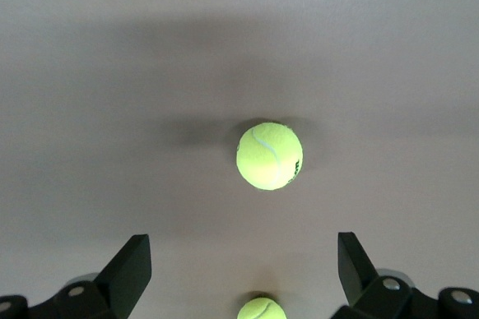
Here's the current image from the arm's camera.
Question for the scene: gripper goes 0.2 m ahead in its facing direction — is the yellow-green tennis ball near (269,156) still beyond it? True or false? false
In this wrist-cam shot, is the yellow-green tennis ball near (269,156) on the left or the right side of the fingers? right
